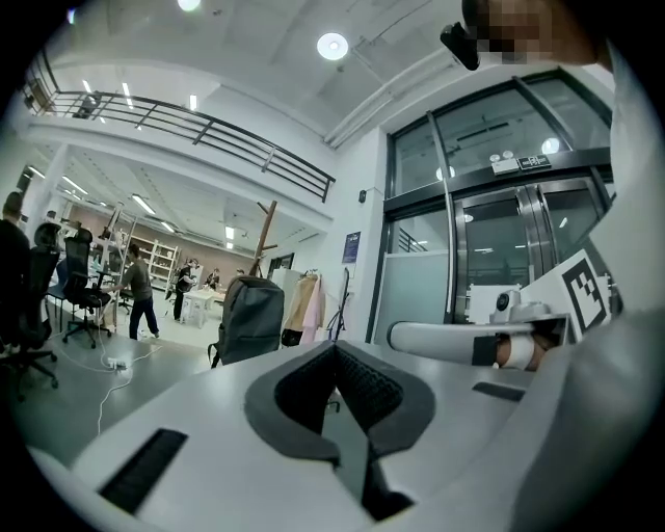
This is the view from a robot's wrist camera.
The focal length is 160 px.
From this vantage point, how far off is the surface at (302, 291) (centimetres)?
about 196.3 cm
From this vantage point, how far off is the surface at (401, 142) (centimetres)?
about 250.6 cm
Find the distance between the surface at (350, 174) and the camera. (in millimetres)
about 2796 mm
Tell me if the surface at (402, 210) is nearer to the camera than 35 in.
no
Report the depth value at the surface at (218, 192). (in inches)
about 78.8 in
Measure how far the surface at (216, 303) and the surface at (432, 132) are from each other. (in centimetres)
about 791.9 cm
